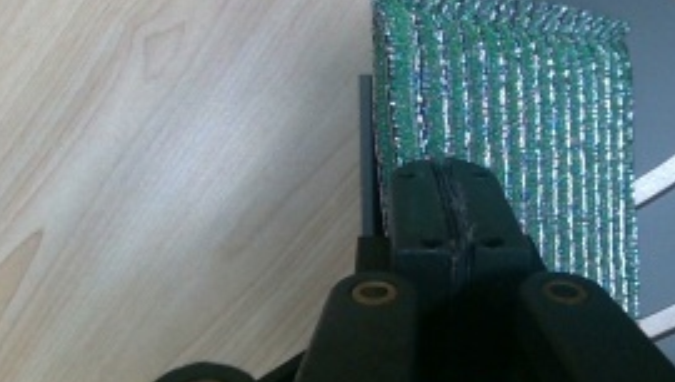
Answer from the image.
[request] Can you tell how far the spot at pixel [241, 181] is from the camera? Round it. Spell it out.
[reply] Seven inches
[request] Given the spot at pixel [433, 343] and the spot at pixel [656, 283], return the one farther from the camera.
[reply] The spot at pixel [656, 283]
[request] From where this photo was taken, how far away is the spot at pixel [186, 215]? Round it. Spell it out.
[reply] Seven inches
[request] How much distance lies between the spot at pixel [241, 181] and the spot at pixel [93, 3], point to point? Round it. Spell it out.
[reply] Three inches
[request] i need the depth for the spot at pixel [93, 3]
Round it. Spell it out.
[reply] Seven inches
[request] Estimate the distance between the camera and the spot at pixel [38, 330]. Round it. Spell it out.
[reply] Eight inches
[request] Not the pixel distance, the real one: how far is the spot at pixel [38, 330] from the spot at pixel [76, 91]? Round it. Spell it out.
[reply] Three inches
[request] I'd like the distance from the camera to the spot at pixel [76, 91]. Round it. Spell it out.
[reply] Seven inches
